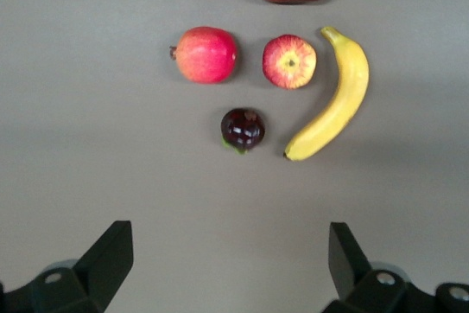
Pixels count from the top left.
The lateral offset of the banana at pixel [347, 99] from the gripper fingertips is 13.8cm right.
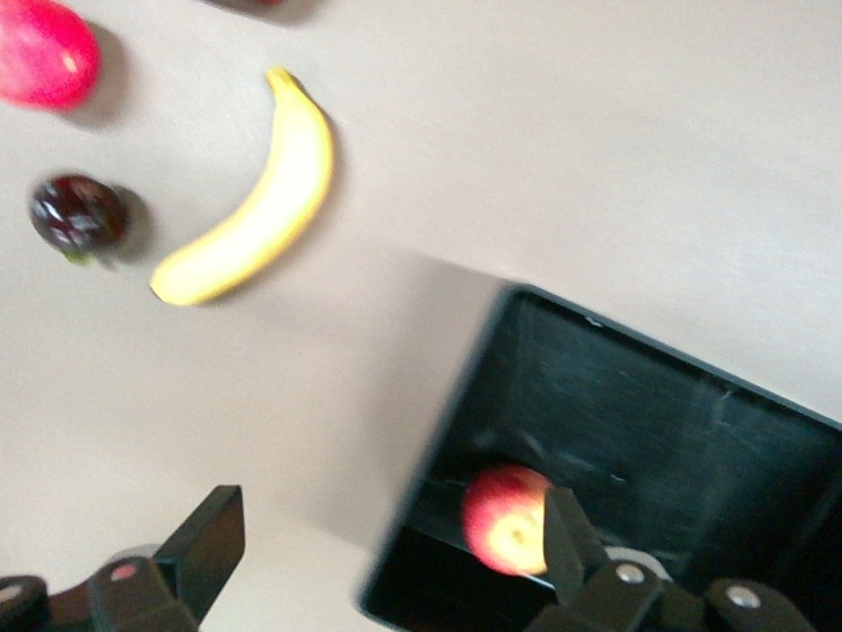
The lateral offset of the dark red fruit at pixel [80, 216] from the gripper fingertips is 22.9cm left.
